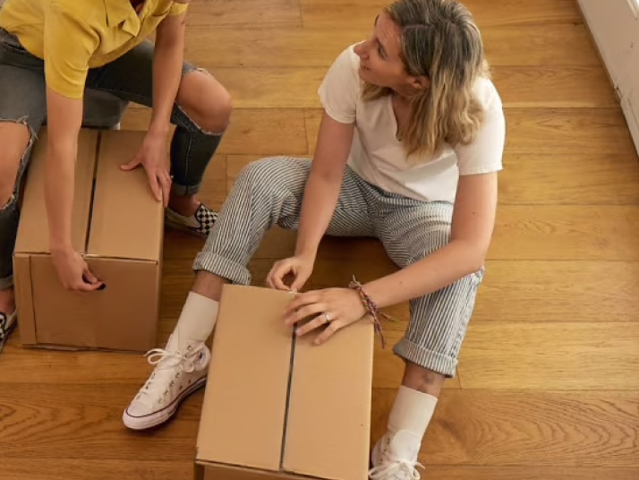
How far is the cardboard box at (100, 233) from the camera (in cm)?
162.9
